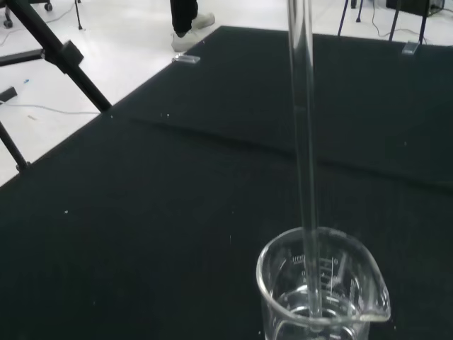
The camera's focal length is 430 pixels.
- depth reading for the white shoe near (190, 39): 248.0 cm
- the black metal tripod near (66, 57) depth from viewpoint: 58.3 cm
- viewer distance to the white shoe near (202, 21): 263.4 cm
